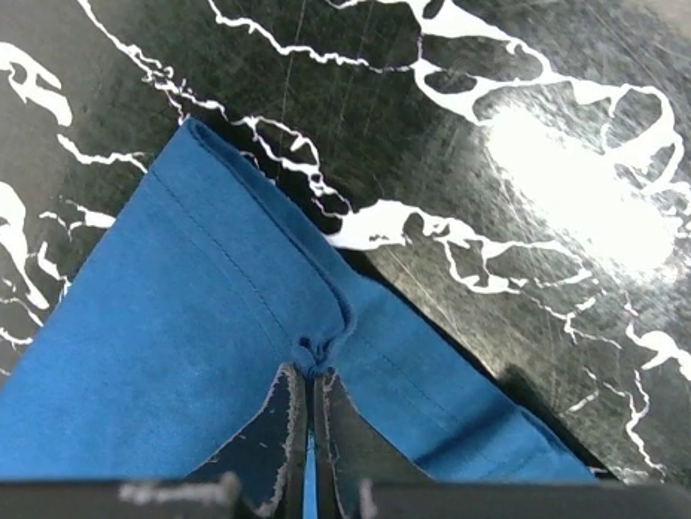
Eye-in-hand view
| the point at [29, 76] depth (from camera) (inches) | 7.3 |
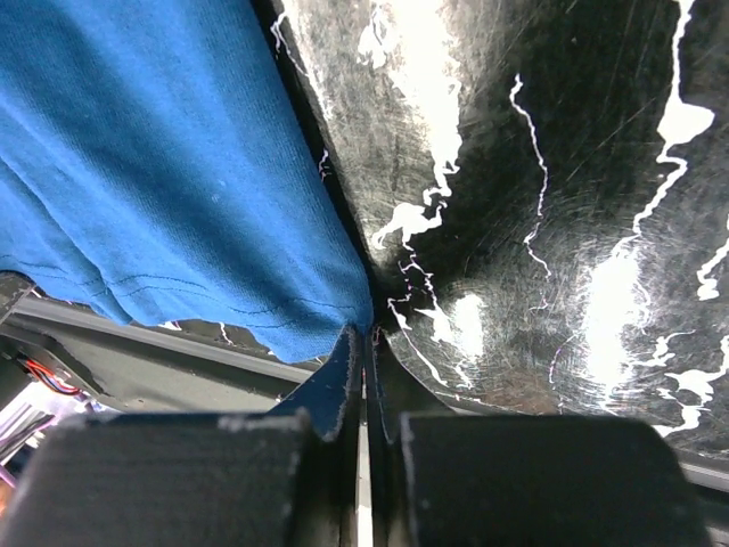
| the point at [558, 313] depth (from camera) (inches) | 4.4 |
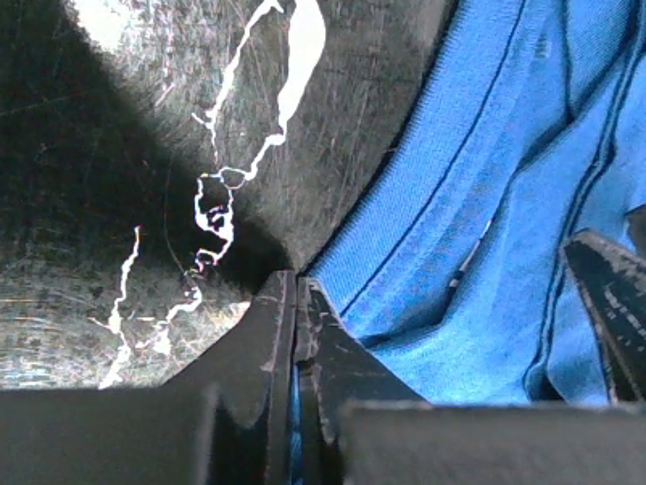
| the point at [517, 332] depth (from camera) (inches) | 7.9 |
